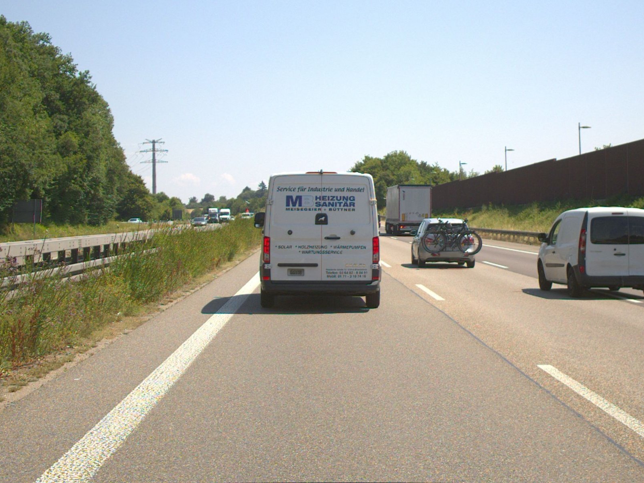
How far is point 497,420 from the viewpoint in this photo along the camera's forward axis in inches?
415

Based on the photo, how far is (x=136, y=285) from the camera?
22009 mm

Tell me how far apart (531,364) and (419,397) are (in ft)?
10.2

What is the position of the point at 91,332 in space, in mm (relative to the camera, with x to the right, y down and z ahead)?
(-2927, 1150, 17576)

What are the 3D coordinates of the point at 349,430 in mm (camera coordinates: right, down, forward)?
(197, 1362, 9985)

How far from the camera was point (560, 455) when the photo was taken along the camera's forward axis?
899 centimetres

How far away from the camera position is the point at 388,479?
27.0 ft

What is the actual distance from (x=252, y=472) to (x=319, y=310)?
14.5m

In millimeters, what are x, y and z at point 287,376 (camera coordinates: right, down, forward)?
(-332, 1297, 13371)

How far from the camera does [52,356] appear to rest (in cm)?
1489

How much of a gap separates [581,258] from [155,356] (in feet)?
45.8

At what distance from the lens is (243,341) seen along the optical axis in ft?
55.7

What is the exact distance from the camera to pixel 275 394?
12056 millimetres

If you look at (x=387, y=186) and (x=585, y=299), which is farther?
(x=585, y=299)

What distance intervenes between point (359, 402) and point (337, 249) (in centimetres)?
967

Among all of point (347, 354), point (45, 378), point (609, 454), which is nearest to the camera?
point (609, 454)

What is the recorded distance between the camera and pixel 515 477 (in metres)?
8.36

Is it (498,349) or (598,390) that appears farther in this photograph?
(498,349)

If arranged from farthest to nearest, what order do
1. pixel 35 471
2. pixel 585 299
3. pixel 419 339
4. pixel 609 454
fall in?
pixel 585 299
pixel 419 339
pixel 609 454
pixel 35 471

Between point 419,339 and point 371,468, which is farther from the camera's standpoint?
point 419,339

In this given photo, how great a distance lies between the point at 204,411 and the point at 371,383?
2.33 metres

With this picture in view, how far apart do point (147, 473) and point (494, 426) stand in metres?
3.06

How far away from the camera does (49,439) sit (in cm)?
957
